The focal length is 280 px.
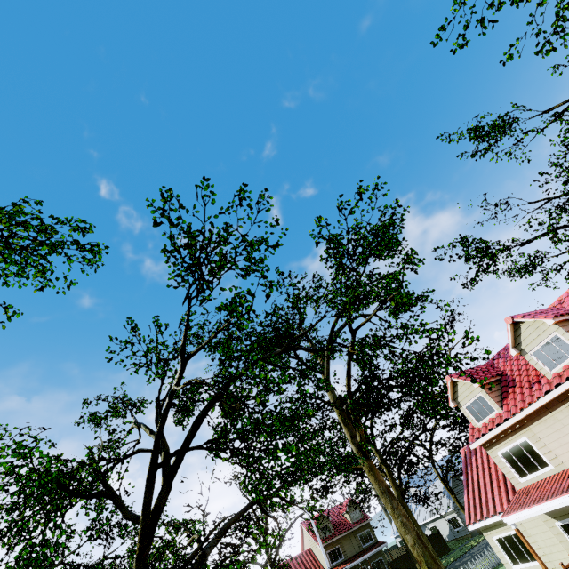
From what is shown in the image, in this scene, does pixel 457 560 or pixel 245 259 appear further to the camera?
pixel 457 560

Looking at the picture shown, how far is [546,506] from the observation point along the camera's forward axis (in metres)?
11.3

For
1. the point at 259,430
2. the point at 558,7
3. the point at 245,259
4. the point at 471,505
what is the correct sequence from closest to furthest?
the point at 245,259, the point at 259,430, the point at 558,7, the point at 471,505

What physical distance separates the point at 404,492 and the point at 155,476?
3325 cm

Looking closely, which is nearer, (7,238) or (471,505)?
(7,238)

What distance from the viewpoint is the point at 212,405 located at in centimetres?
867

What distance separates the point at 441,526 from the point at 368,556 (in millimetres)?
13288

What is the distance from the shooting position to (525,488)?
44.1 feet

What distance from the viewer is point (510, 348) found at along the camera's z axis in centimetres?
1354

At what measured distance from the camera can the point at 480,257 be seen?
2552 centimetres

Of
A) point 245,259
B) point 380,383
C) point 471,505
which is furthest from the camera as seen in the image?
point 380,383

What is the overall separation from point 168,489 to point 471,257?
27884mm

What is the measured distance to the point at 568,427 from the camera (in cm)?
1205

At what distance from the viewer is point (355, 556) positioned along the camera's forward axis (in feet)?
120

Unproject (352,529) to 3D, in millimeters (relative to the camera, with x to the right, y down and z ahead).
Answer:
(9211, 33173, 38531)

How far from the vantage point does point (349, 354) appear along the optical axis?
2198 centimetres

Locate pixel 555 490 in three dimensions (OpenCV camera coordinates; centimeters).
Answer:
(1091, 829, 1146)

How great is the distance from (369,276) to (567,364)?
924 cm

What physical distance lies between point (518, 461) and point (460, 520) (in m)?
35.5

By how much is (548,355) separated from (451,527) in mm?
42541

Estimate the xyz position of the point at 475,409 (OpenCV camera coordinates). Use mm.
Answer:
(10489, 6871, 15648)

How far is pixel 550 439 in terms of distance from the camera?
12.6m

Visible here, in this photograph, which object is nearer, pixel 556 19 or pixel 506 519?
pixel 556 19
